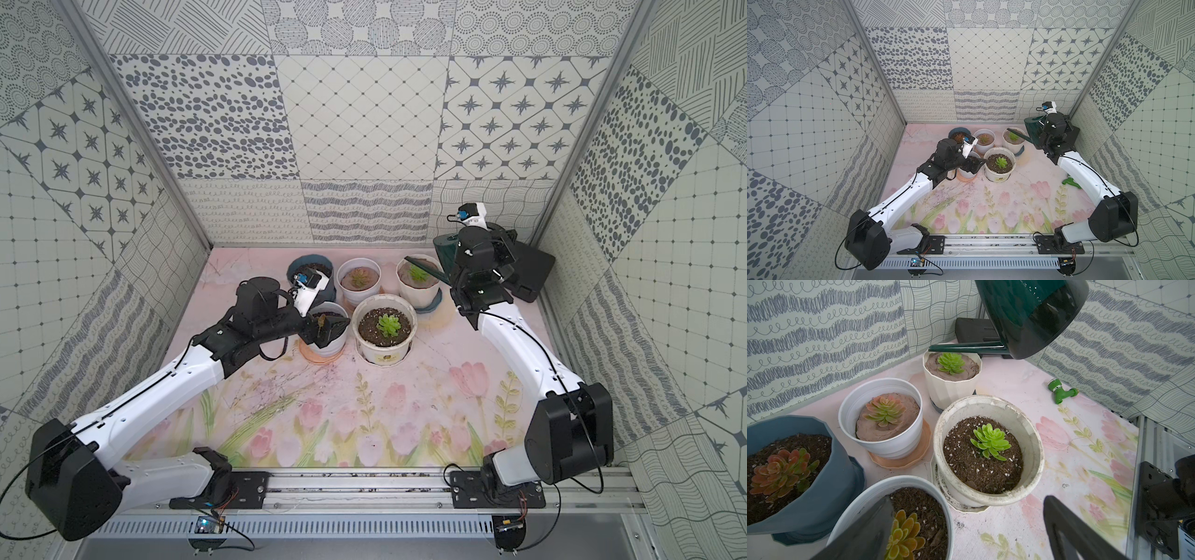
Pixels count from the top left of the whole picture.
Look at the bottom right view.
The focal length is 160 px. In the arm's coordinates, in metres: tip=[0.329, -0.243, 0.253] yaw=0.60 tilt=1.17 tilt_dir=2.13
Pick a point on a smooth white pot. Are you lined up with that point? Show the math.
Smooth white pot: at (882, 444)
Going straight down, the gripper lands at: (954, 540)
Error right in the image ≈ -0.117 m
Error up in the image ≈ 0.098 m
Image right, in the arm's axes = (cos(yaw), sin(yaw)) = (cos(0.60), sin(0.60)) = (0.825, 0.565)
Image up, in the arm's axes = (-sin(yaw), cos(yaw)) = (-0.565, 0.825)
Move = error right · image right + error up · image up = -0.117 · (0.825, 0.565) + 0.098 · (-0.565, 0.825) = (-0.152, 0.015) m
Target = tip + move = (0.329, -0.243) + (-0.152, 0.015) = (0.177, -0.228) m
Distance to move = √((-0.152)² + 0.015²) = 0.153 m
Lined up (within 0.02 m)? 0.153 ≥ 0.02, so no
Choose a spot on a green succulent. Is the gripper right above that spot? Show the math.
Green succulent: at (990, 441)
Going straight down, the gripper lands at: (954, 540)
Error right in the image ≈ 0.047 m
Error up in the image ≈ 0.111 m
Image right, in the arm's axes = (cos(yaw), sin(yaw)) = (cos(0.60), sin(0.60)) = (0.825, 0.565)
Image up, in the arm's axes = (-sin(yaw), cos(yaw)) = (-0.565, 0.825)
Move = error right · image right + error up · image up = 0.047 · (0.825, 0.565) + 0.111 · (-0.565, 0.825) = (-0.024, 0.118) m
Target = tip + move = (0.329, -0.243) + (-0.024, 0.118) = (0.305, -0.125) m
Distance to move = √((-0.024)² + 0.118²) = 0.120 m
Lined up (within 0.02 m)? 0.120 ≥ 0.02, so no
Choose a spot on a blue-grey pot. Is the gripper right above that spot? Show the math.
Blue-grey pot: at (822, 475)
Going straight down, the gripper lands at: (954, 540)
Error right in the image ≈ -0.166 m
Error up in the image ≈ 0.048 m
Image right, in the arm's axes = (cos(yaw), sin(yaw)) = (cos(0.60), sin(0.60)) = (0.825, 0.565)
Image up, in the arm's axes = (-sin(yaw), cos(yaw)) = (-0.565, 0.825)
Move = error right · image right + error up · image up = -0.166 · (0.825, 0.565) + 0.048 · (-0.565, 0.825) = (-0.164, -0.054) m
Target = tip + move = (0.329, -0.243) + (-0.164, -0.054) = (0.165, -0.297) m
Distance to move = √((-0.164)² + (-0.054)²) = 0.173 m
Lined up (within 0.02 m)? 0.173 ≥ 0.02, so no
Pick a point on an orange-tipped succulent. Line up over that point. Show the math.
Orange-tipped succulent: at (904, 532)
Going straight down, the gripper lands at: (954, 540)
Error right in the image ≈ -0.060 m
Error up in the image ≈ -0.003 m
Image right, in the arm's axes = (cos(yaw), sin(yaw)) = (cos(0.60), sin(0.60)) = (0.825, 0.565)
Image up, in the arm's axes = (-sin(yaw), cos(yaw)) = (-0.565, 0.825)
Move = error right · image right + error up · image up = -0.060 · (0.825, 0.565) + (-0.003) · (-0.565, 0.825) = (-0.048, -0.036) m
Target = tip + move = (0.329, -0.243) + (-0.048, -0.036) = (0.281, -0.279) m
Distance to move = √((-0.048)² + (-0.036)²) = 0.060 m
Lined up already (within 0.02 m)? 0.060 ≥ 0.02, so no
